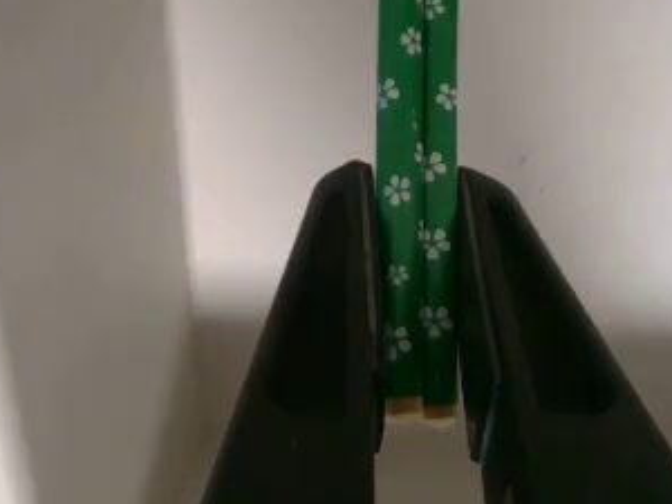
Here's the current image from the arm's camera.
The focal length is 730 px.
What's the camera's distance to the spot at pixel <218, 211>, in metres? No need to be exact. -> Maybe 0.28m.
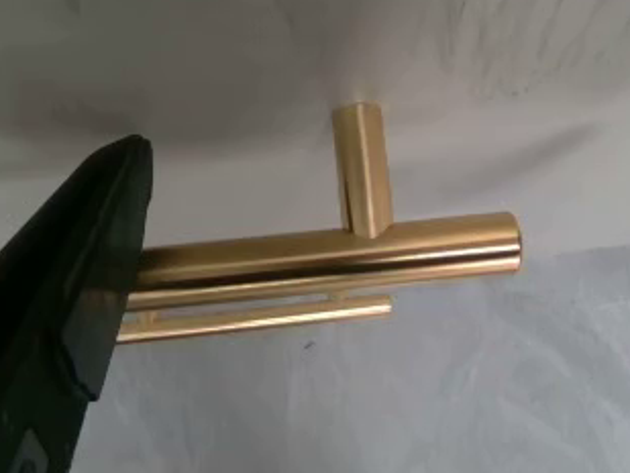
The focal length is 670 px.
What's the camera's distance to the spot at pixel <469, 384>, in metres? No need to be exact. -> Maybe 0.52m.
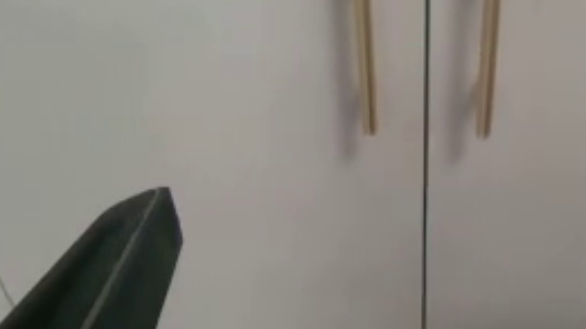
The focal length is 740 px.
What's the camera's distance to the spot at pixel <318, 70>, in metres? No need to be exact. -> Maybe 0.51m.
